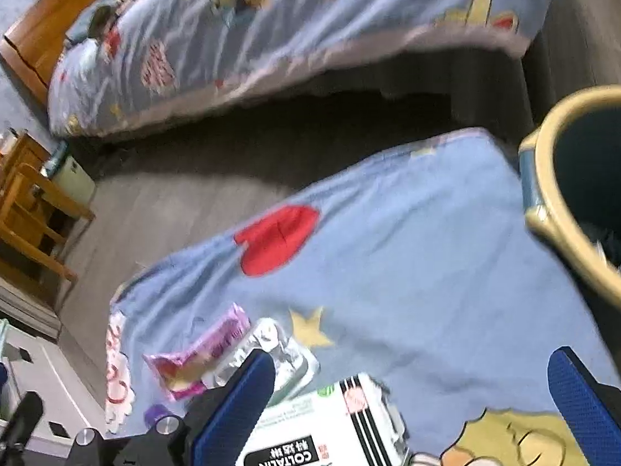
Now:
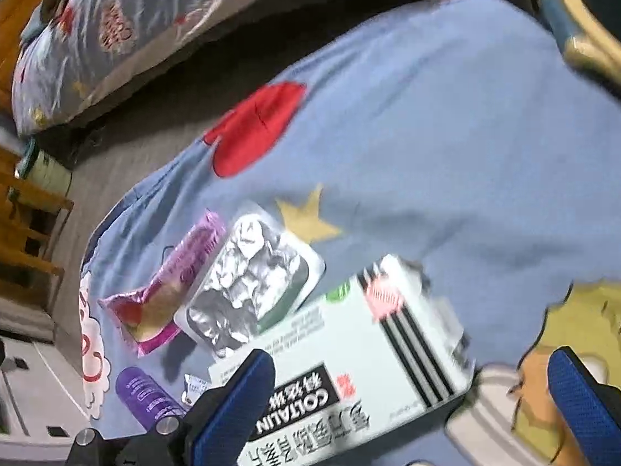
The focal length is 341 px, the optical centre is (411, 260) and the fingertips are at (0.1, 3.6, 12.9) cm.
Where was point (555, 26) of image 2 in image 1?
[525, 187]
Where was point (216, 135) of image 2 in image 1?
[244, 238]
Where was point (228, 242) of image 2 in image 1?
[251, 335]
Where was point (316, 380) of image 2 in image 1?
[304, 445]
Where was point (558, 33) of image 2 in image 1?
[525, 195]
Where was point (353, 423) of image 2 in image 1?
out of view
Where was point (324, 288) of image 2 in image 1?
[317, 385]
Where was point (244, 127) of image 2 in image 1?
[267, 237]
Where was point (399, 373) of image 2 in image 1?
[359, 449]
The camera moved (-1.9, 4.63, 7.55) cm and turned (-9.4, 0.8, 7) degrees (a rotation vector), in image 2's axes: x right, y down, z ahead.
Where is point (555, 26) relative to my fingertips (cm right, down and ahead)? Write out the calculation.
Match in image 1: (525, 187)
Lens distortion: too large to triangulate
Depth by eye ≈ 17.7 cm
Right of the camera ≈ 9.9 cm
Down from the camera ≈ -15.9 cm
Offset = (right, down, depth) − fingertips = (9.9, -15.9, 17.7) − (0.1, 3.6, 12.9) = (9.8, -19.5, 4.8) cm
Between the fingers? no
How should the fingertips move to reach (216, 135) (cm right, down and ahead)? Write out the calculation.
Match in image 1: (244, 238)
Lens distortion: too large to triangulate
Depth by eye ≈ 22.1 cm
Right of the camera ≈ -15.1 cm
Down from the camera ≈ -9.7 cm
Offset = (right, down, depth) − fingertips = (-15.1, -9.7, 22.1) − (0.1, 3.6, 12.9) = (-15.2, -13.3, 9.2) cm
Between the fingers? no
